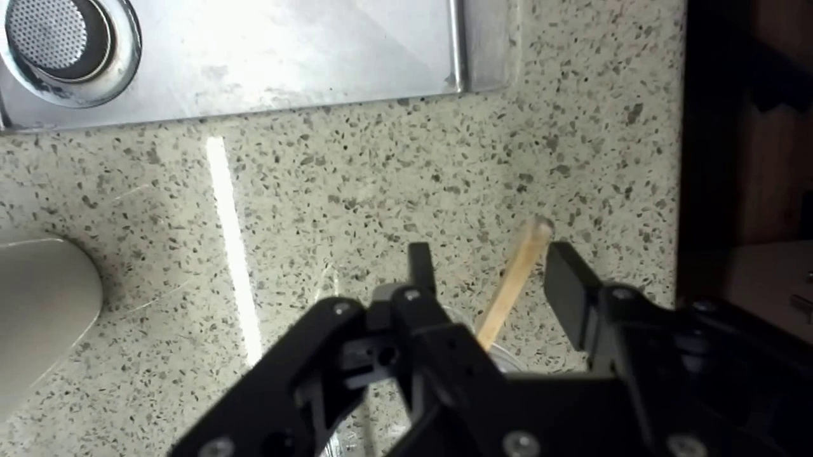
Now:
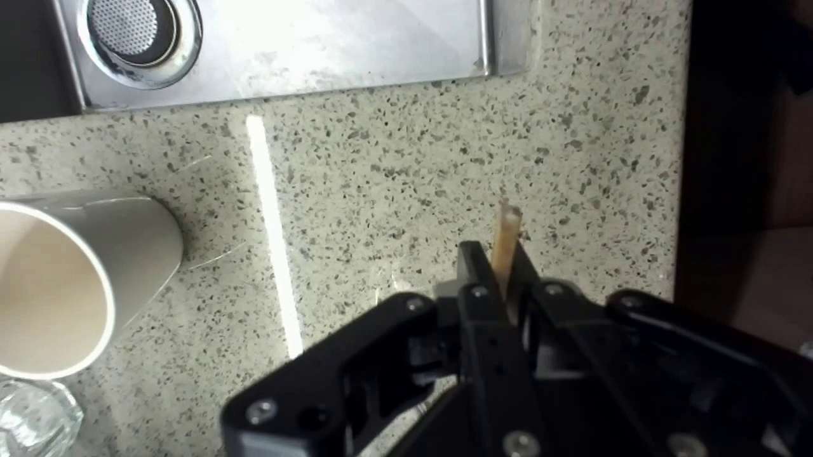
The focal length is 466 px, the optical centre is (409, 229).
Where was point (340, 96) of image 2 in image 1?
[290, 116]
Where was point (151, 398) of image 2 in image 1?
out of view
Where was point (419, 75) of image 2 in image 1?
[386, 92]
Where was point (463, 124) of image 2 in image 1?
[435, 148]
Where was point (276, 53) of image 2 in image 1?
[226, 68]
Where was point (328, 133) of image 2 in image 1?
[276, 159]
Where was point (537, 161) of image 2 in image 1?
[520, 189]
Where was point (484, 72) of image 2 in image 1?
[456, 89]
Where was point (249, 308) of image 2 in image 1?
[185, 366]
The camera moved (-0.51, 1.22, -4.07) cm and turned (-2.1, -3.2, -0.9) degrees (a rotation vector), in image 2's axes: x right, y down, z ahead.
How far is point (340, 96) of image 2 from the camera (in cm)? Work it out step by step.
Same point in image 1: (290, 116)
Lens distortion: small
Without the rotation = (290, 116) rotated by (2.1, 3.2, 0.9) degrees = (318, 98)
Disparity in x = 318 − 340 = -22 px
Pixels from centre = 318 − 409 = -91 px
Depth = (focal length × move right − pixels from centre × move ahead) ÷ disparity = (466 × (-0.51) − (-91) × (-4.07)) ÷ (-22) = (-237.66 − 370.37) ÷ (-22) = -608.03 ÷ (-22) = 27.6 cm
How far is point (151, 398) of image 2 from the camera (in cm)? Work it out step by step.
Same point in image 1: out of view, so can't triangulate
Depth by eye ≈ 34.0 cm
